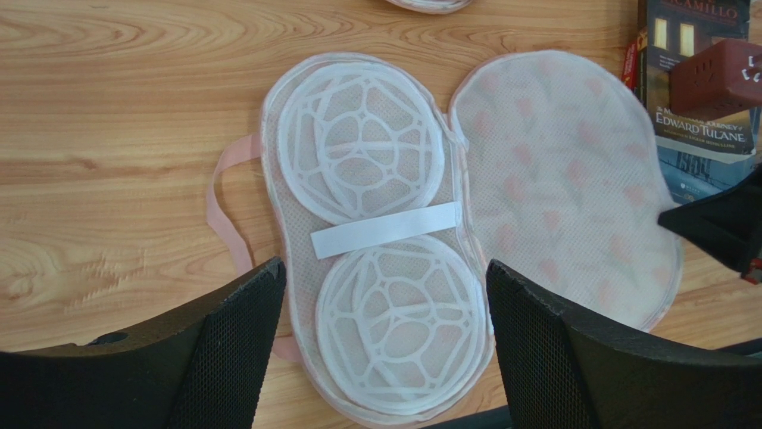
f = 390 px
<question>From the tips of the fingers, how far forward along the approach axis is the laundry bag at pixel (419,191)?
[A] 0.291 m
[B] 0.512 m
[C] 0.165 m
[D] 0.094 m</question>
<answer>C</answer>
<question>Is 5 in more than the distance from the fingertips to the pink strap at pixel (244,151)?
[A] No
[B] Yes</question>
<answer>A</answer>
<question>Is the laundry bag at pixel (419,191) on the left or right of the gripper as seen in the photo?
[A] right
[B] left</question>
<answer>A</answer>
